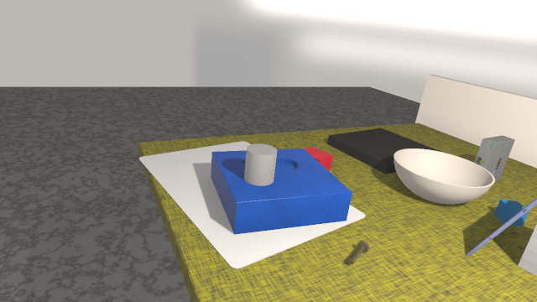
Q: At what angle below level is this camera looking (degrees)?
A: 22 deg
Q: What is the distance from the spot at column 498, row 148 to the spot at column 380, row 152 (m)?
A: 0.216 metres
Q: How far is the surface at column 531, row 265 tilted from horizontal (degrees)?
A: 90 deg
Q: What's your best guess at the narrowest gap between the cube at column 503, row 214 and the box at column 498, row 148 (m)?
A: 0.114 metres
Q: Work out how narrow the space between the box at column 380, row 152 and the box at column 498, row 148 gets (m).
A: 0.086 metres
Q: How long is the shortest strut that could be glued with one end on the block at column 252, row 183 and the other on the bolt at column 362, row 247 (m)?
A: 0.059 metres
